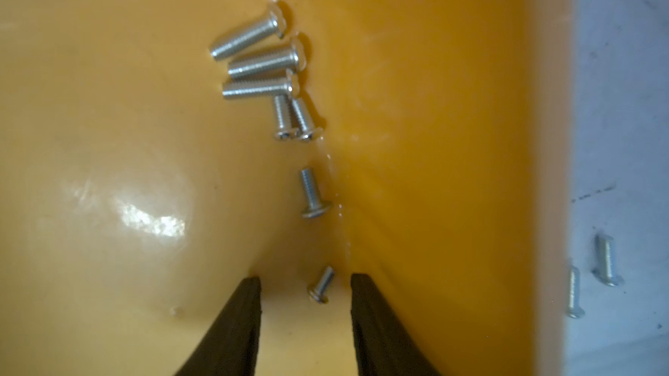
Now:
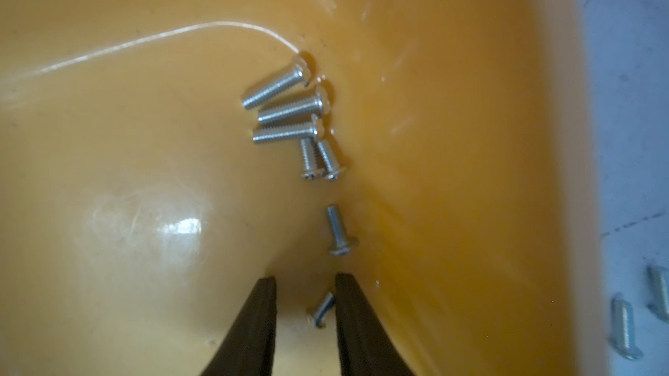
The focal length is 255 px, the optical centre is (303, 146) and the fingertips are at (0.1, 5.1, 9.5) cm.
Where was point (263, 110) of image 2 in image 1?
[234, 63]
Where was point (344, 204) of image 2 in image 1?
[318, 166]
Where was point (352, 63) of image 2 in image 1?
[332, 18]
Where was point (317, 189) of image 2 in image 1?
[291, 149]
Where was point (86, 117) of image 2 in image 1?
[30, 63]
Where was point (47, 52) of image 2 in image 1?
out of view
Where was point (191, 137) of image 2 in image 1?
[155, 91]
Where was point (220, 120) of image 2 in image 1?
[188, 74]
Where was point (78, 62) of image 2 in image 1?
out of view
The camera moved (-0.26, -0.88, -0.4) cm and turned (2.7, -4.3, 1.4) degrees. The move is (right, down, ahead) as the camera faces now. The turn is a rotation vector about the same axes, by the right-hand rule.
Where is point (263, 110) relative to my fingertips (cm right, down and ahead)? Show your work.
Same point in image 1: (234, 63)
Lens distortion: small
With the camera's turn undone = (234, 63) rotated by (-2.7, 4.3, -1.4) degrees = (253, 79)
Shift in y = 79 - 110 = -31 px
Pixels from centre = 79 - 146 = -67 px
Depth = (focal length * move down - pixels from centre * move ahead) / shift = (255 * (-0.88) - (-67) * (-0.4)) / (-31) = (-224.4 - 26.8) / (-31) = -251.2 / (-31) = 8.1 cm
Right of the camera = (x - centre x) * depth / focal length = (263 - 303) * 8.1 / 255 = -1.3 cm
Down from the camera = (y - centre y) * depth / focal length = (110 - 146) * 8.1 / 255 = -1.1 cm
Offset = (right, down, depth) - fingertips = (-1.3, -1.1, 8.1) - (0.1, 5.1, 9.5) = (-1.4, -6.2, -1.4) cm
Between the fingers? no
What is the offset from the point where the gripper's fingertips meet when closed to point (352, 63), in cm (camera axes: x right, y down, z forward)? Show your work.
Same point in image 1: (332, 18)
Lens distortion: small
With the camera's turn undone = (332, 18) rotated by (-2.7, 4.3, -1.4) degrees = (348, 31)
Shift in y = 31 - 63 = -32 px
Pixels from centre = 31 - 146 = -115 px
Depth = (focal length * move down - pixels from centre * move ahead) / shift = (255 * (-0.88) - (-115) * (-0.4)) / (-32) = (-224.4 - 46) / (-32) = -270.4 / (-32) = 8.4 cm
Right of the camera = (x - centre x) * depth / focal length = (352 - 303) * 8.4 / 255 = 1.6 cm
Down from the camera = (y - centre y) * depth / focal length = (63 - 146) * 8.4 / 255 = -2.7 cm
Offset = (right, down, depth) - fingertips = (1.6, -2.7, 8.4) - (0.1, 5.1, 9.5) = (1.5, -7.8, -1.1) cm
Between the fingers? no
